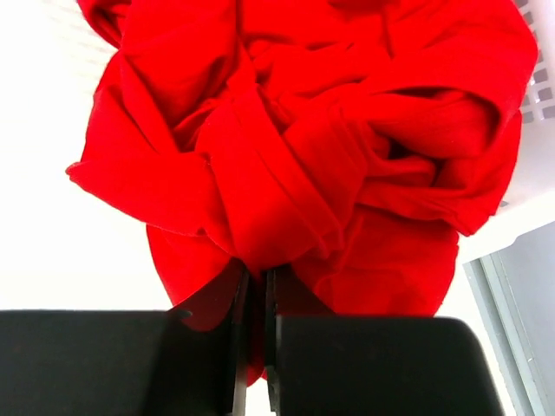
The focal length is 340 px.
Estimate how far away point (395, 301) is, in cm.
13.9
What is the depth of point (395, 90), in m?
0.13
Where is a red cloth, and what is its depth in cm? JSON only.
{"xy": [328, 138], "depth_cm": 12.1}
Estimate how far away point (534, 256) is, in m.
0.29
